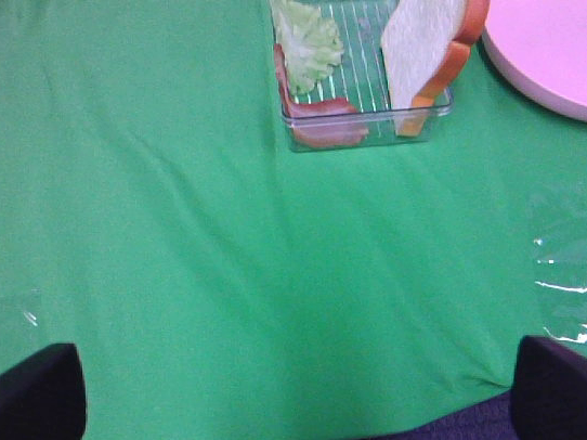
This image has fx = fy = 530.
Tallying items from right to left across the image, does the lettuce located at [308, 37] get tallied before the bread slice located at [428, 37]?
No.
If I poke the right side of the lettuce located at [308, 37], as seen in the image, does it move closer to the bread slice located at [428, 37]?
No.
